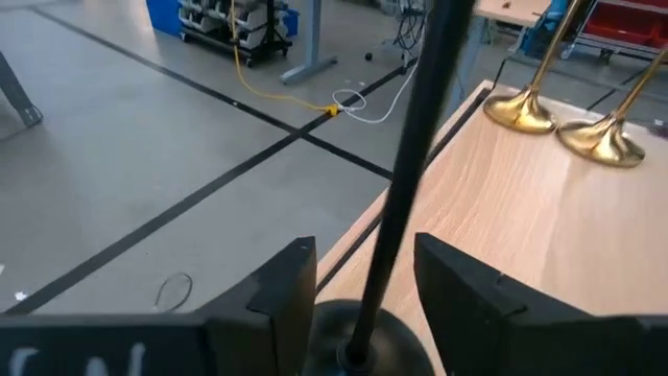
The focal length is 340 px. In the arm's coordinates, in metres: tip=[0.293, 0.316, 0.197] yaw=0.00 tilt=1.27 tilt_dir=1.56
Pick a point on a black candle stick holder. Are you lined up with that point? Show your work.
Black candle stick holder: at (419, 157)
Spot straight below the gripper: (357, 321)
Offset right in the image ≈ 0.001 m
Offset up in the image ≈ -0.028 m, after correcting for the viewing angle (in raw pixels, the point is above the landing spot)
Image right, in the arm's axes = (cos(yaw), sin(yaw)) = (cos(0.00), sin(0.00)) = (1.000, 0.000)
Image up, in the arm's axes = (-sin(yaw), cos(yaw)) = (0.000, 1.000)
Move = offset right × image right + offset up × image up = 0.001 × (1.000, 0.000) + (-0.028) × (0.000, 1.000) = (0.001, -0.028) m
Target = tip + move = (0.293, 0.316) + (0.001, -0.028) = (0.294, 0.288) m
Distance to move = √(0.001² + (-0.028)²) = 0.028 m
Lined up (within 0.02 m)? 0.028 ≥ 0.02, so no
